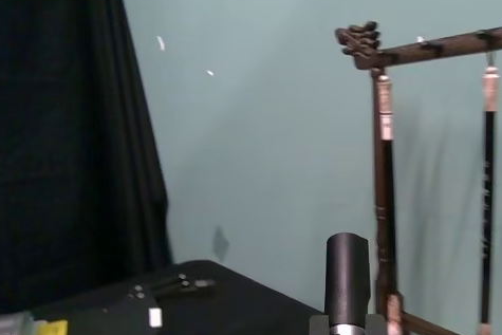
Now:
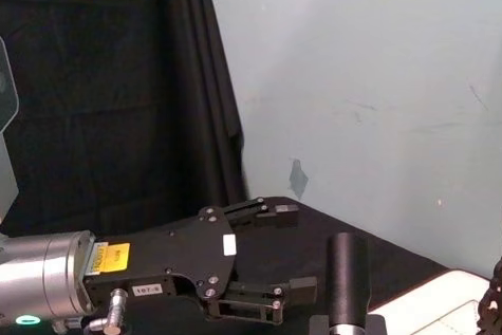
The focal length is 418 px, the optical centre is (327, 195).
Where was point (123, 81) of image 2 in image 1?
[48, 152]
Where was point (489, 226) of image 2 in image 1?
hidden
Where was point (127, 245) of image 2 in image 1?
[65, 322]
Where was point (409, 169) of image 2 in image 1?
[315, 239]
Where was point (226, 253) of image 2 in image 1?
[152, 324]
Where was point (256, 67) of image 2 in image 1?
[182, 141]
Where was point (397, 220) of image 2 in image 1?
[307, 283]
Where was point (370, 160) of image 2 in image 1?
[283, 230]
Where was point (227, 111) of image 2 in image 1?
[154, 179]
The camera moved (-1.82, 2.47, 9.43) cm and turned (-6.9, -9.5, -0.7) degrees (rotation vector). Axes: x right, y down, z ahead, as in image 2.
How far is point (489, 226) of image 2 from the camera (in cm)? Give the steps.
Same point in image 1: hidden, so can't triangulate
Depth by eye ~ 44.9 cm
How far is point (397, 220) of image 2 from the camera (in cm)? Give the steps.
Same point in image 1: (307, 283)
Lens distortion: small
Without the rotation = (307, 283) rotated by (6.9, 9.5, 0.7) degrees = (376, 232)
Disparity in x = 376 - 397 = -21 px
Pixels from centre = 376 - 327 = 49 px
Depth = (focal length * move right - pixels from centre * move ahead) / disparity = (418 * (-1.82) - 49 * 9.43) / (-21) = (-760.76 - 462.07) / (-21) = -1222.83 / (-21) = 58.2 cm
